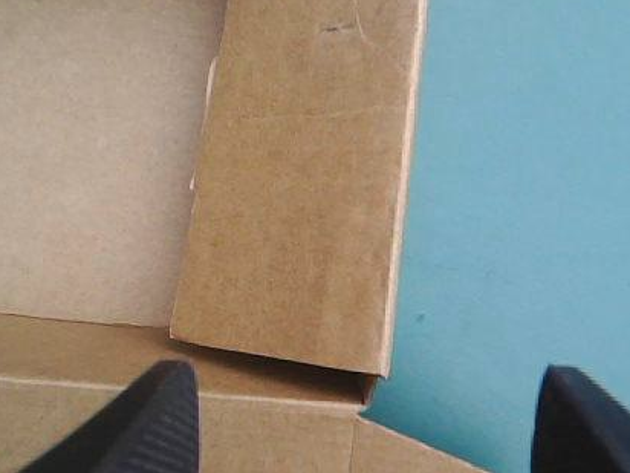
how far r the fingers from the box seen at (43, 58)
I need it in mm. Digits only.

288

